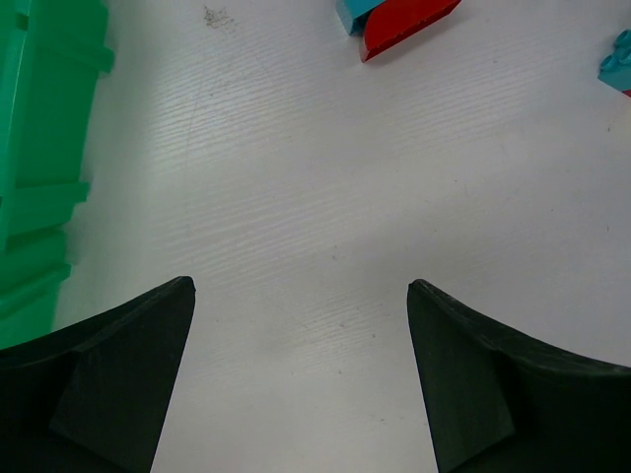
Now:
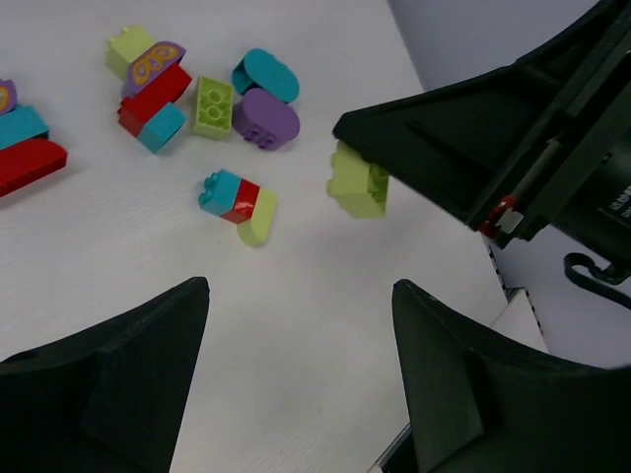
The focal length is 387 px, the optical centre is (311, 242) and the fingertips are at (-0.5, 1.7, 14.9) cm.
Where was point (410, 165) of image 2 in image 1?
out of view
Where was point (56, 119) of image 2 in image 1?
out of view
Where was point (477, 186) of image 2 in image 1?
out of view
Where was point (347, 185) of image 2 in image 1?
out of view
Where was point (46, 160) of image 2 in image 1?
[440, 7]
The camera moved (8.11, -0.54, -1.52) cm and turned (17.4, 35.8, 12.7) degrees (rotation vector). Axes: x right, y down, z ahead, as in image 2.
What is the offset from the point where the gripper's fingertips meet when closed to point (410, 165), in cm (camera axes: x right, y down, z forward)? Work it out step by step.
Same point in image 1: out of view, so can't triangulate
Depth by eye ~ 17.3 cm
Right of the camera = (x - centre x) * depth / focal length = (410 - 311) * 17.3 / 387 = 4.4 cm
Down from the camera = (y - centre y) * depth / focal length = (165 - 242) * 17.3 / 387 = -3.4 cm
From the fingertips = (right, down, depth) - fingertips = (4.4, -3.4, 17.3) - (-0.5, 1.7, 14.9) = (4.9, -5.1, 2.4) cm
Between the fingers? no
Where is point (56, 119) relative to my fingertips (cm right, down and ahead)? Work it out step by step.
Same point in image 1: out of view, so can't triangulate
Depth by eye ~ 29.0 cm
Right of the camera ~ -19.4 cm
Down from the camera ~ -9.4 cm
From the fingertips = (right, down, depth) - fingertips = (-19.4, -9.4, 29.0) - (-0.5, 1.7, 14.9) = (-18.9, -11.1, 14.1) cm
Between the fingers? no
